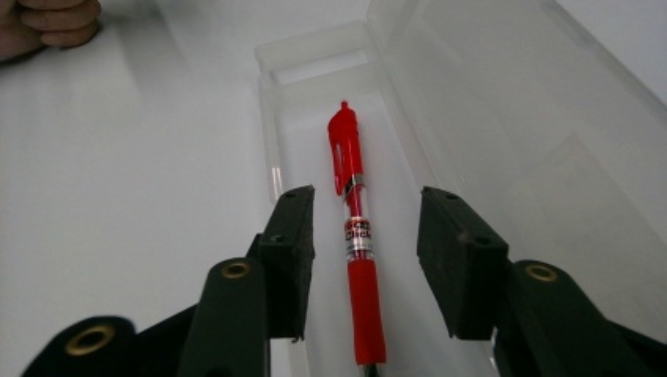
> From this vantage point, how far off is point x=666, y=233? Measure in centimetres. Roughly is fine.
7 cm
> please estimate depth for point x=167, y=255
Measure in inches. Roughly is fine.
7 in
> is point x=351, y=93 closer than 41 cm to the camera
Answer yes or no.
yes
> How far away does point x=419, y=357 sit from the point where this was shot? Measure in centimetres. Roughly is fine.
13 cm
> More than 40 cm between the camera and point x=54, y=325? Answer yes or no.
no
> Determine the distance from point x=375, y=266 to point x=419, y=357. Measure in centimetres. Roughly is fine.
4 cm
